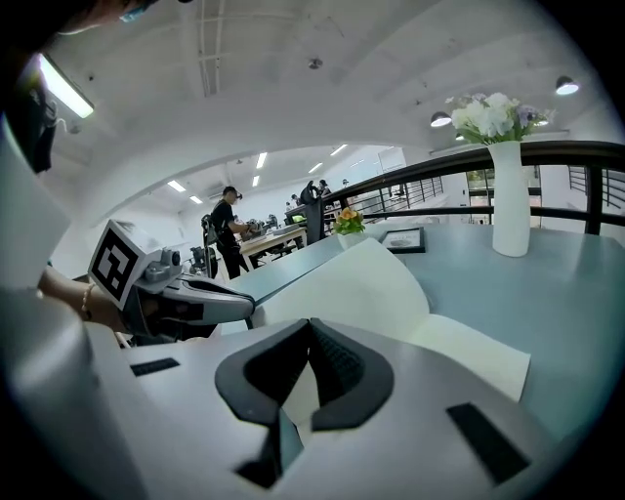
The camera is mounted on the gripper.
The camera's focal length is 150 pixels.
(1) distance camera point (218, 298)
Solution: I'd estimate 0.5 ft.
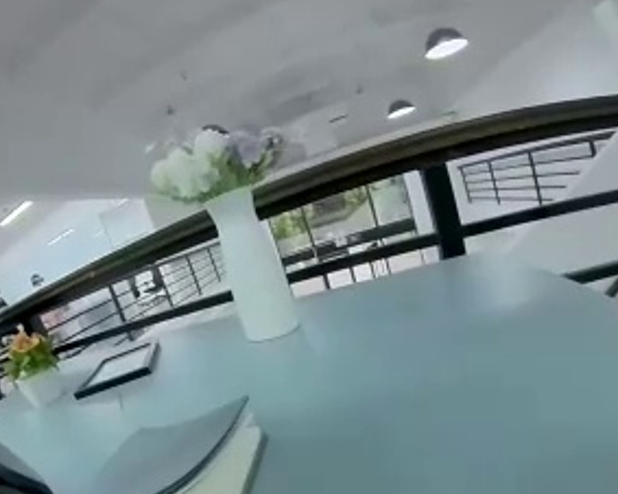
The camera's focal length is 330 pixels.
(2) distance camera point (481, 412)
Solution: I'd estimate 0.8 ft.
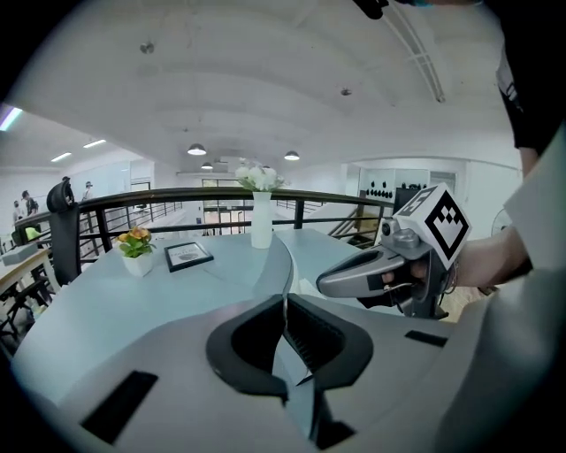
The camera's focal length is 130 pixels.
(3) distance camera point (354, 147)
Solution: I'd estimate 10.5 ft.
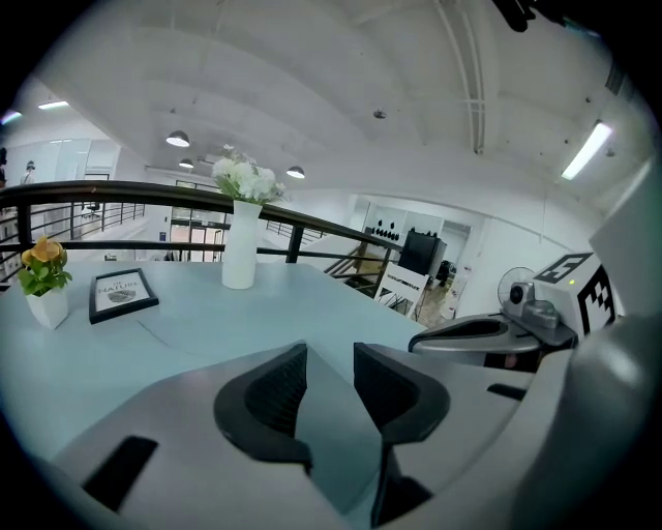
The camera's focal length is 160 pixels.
(4) distance camera point (341, 355)
Solution: I'd estimate 0.9 ft.
